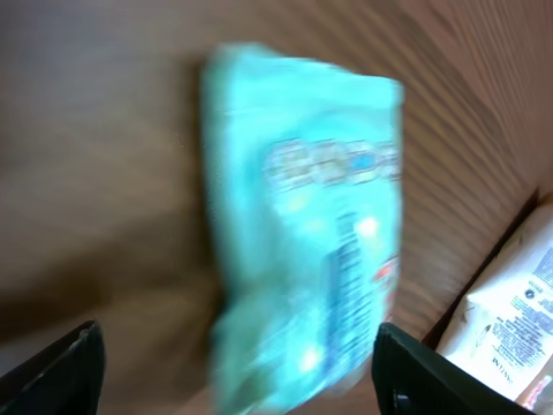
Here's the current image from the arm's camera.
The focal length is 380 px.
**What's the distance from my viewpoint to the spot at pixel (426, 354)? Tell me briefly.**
3.1 inches.

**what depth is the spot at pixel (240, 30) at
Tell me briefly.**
Roughly 4.6 inches.

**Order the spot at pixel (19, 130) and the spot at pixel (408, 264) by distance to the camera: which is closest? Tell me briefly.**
the spot at pixel (19, 130)

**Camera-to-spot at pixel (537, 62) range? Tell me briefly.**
Roughly 11.5 inches from the viewpoint.

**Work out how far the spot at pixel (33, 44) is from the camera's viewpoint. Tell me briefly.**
I'd say 3.1 inches.

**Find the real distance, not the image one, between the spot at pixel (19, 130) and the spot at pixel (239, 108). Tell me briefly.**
Best guess: 2.3 inches.

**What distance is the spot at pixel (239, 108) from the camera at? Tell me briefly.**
About 4.5 inches from the camera.

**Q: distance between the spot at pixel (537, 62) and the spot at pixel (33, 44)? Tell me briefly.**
Estimated: 13.0 inches.

